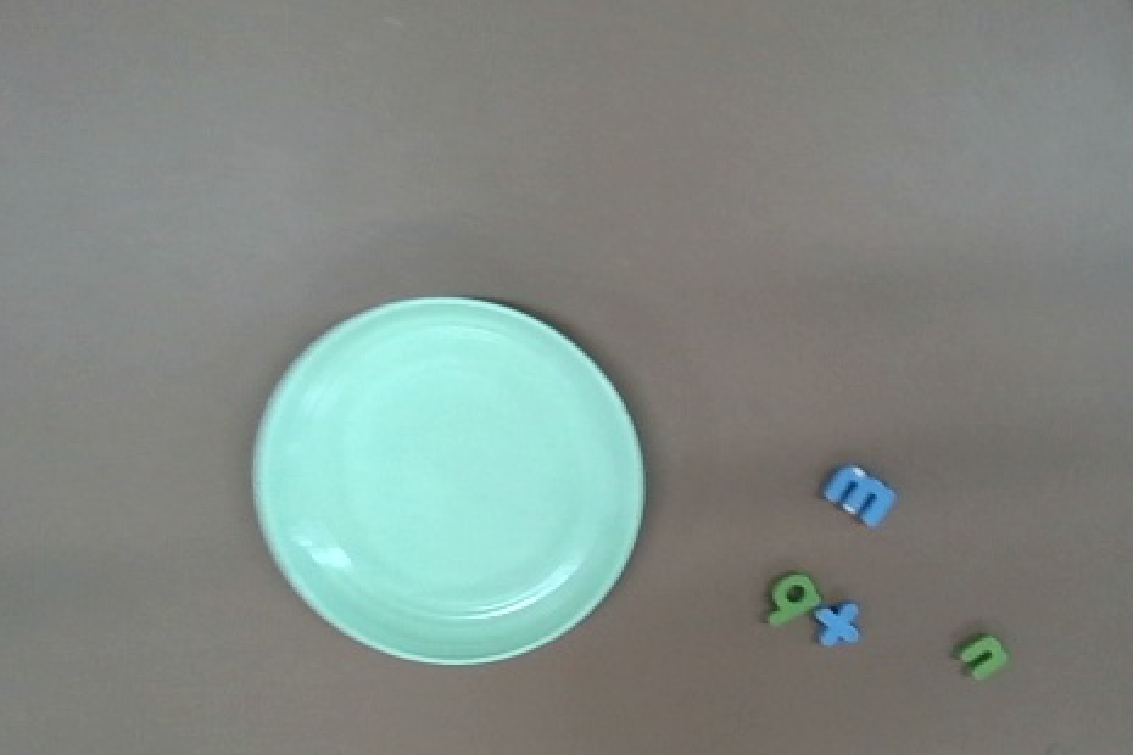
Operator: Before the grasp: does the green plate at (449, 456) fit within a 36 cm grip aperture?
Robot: Yes
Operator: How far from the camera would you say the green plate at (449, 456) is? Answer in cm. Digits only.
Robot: 51.4
